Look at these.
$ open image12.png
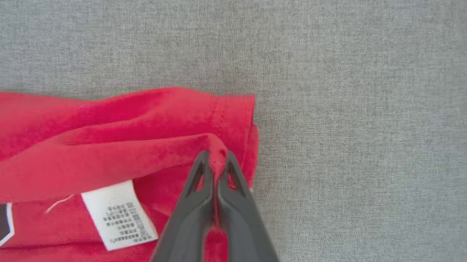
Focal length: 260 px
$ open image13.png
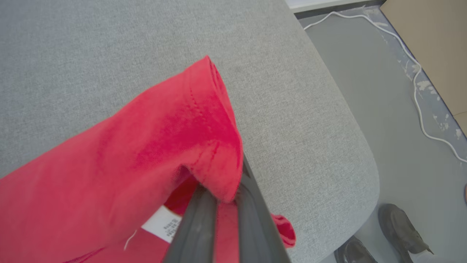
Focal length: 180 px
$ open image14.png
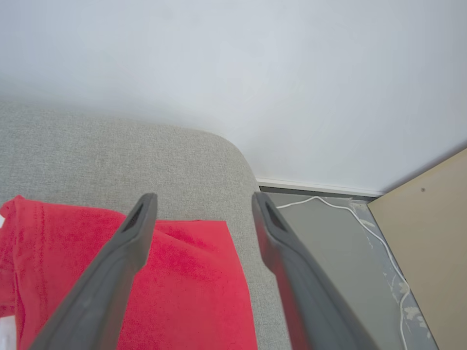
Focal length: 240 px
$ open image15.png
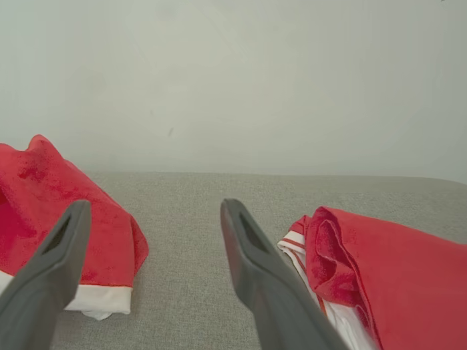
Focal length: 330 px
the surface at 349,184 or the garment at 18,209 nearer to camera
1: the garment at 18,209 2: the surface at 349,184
1: the garment at 18,209
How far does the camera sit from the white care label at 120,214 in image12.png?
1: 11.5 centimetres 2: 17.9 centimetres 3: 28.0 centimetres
1: 11.5 centimetres
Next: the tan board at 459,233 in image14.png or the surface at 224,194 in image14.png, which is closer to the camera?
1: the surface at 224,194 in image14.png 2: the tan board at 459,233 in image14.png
1: the surface at 224,194 in image14.png
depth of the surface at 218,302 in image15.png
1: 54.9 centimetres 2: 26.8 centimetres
2: 26.8 centimetres
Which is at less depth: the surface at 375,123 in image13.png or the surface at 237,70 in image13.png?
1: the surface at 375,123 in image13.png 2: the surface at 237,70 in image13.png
2: the surface at 237,70 in image13.png
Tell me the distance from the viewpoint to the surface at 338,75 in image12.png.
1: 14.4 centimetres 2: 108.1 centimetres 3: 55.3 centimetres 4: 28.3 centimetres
1: 14.4 centimetres
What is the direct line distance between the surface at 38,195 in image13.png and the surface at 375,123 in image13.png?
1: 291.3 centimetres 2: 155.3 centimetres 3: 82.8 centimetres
3: 82.8 centimetres
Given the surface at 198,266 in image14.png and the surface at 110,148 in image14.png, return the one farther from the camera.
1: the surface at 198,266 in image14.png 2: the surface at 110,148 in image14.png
2: the surface at 110,148 in image14.png
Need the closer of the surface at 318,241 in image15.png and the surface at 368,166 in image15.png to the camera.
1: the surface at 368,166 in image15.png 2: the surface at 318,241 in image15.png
2: the surface at 318,241 in image15.png
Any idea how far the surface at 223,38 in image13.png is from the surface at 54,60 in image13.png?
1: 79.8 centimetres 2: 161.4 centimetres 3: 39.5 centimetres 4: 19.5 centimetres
4: 19.5 centimetres
